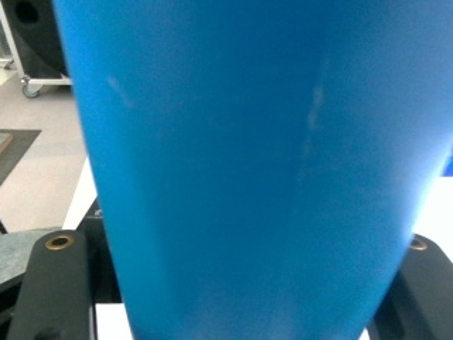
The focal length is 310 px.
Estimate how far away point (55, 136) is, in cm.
157.1
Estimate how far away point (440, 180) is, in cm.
28.3
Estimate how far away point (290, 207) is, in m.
0.046
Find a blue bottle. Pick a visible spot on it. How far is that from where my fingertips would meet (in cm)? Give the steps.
Where the fingertips would meet: at (210, 187), depth ≈ 11.2 cm
Blue bottle: at (273, 109), depth ≈ 3.8 cm
Ahead = object depth − fingertip depth = 3.8 − 11.2 = -7.4 cm
Right of the fingertips ≈ 0.2 cm
Down from the fingertips ≈ -1.4 cm
Distance = √(ahead² + right² + down²) = √((-7.4)² + 0.2² + (-1.4)²) = 7.5 cm
